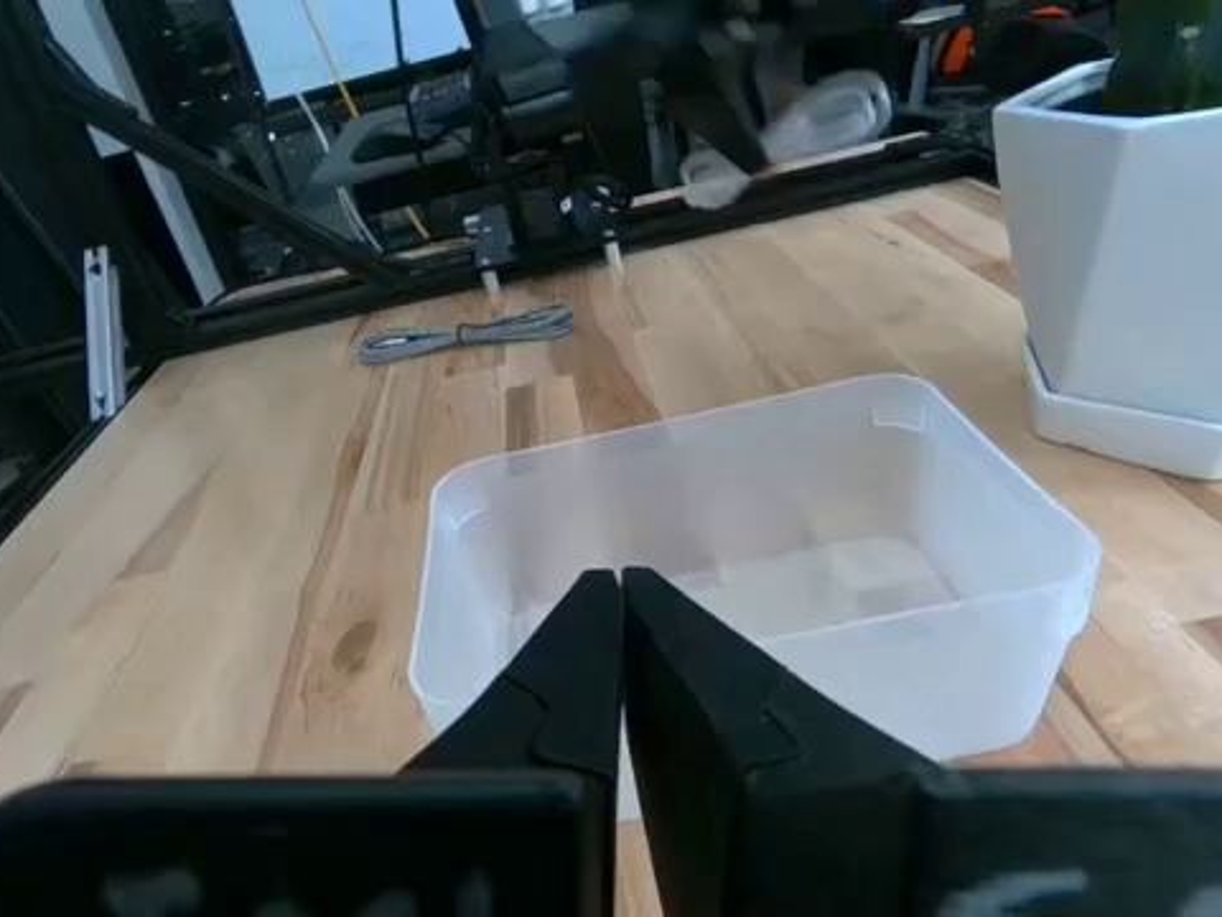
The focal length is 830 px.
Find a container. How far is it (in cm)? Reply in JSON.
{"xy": [823, 505], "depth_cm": 34.7}
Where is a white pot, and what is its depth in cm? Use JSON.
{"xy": [1174, 207], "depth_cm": 28.2}
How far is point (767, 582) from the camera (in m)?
0.34
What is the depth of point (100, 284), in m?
0.69
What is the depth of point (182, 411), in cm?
63.8
